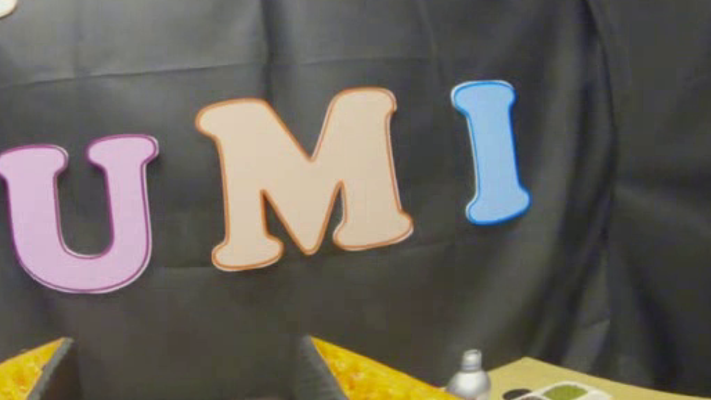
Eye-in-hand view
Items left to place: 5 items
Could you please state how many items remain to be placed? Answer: 5 items
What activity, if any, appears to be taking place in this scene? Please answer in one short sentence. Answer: No particular task is clearly under way, as the view mainly shows a decorated dark backdrop.
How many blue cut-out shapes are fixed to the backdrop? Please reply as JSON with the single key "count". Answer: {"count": 1}
Quick one: the point at (295, 103) nearer the lens than the small bottle at (471, 374)? Write 1 for yes and 0 for no. Answer: 0
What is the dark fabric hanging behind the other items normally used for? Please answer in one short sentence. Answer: It is normally used as a backdrop to cover whatever lies behind it.
